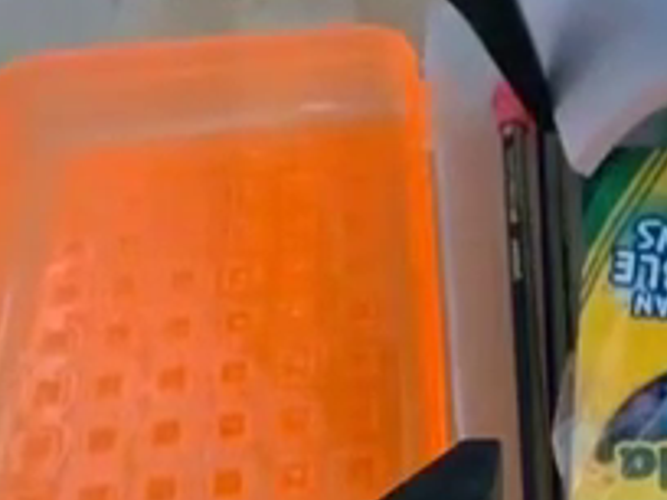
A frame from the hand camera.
Which has the larger distance to the camera, point (315, 4) or point (590, 99)? -> point (315, 4)
Checking: how far is point (125, 295) from my camera right now? A rough figure will do. -> 13 in
Guess how far point (626, 259) is from the lens. A rough figure will do. -> 10 in
Quick one: depth of point (361, 285)? A rough figure will do. -> 12 in
How far apart are point (315, 4) and point (125, 295) in real space, point to point? A rough figure will do. -> 6 in
What distance separates point (531, 338) from the camera? A rough figure will do. -> 11 in
At what distance from the camera does point (161, 462) appear? A rough figure will do. -> 12 in
